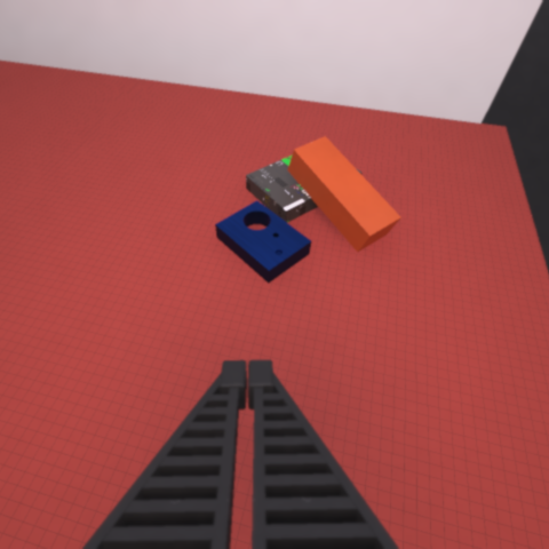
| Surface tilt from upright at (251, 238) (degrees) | 90 |
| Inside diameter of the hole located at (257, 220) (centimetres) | 3 |
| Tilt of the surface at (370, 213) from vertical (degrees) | 76 |
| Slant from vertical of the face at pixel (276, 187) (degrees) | 90 |
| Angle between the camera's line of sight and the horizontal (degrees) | 51 |
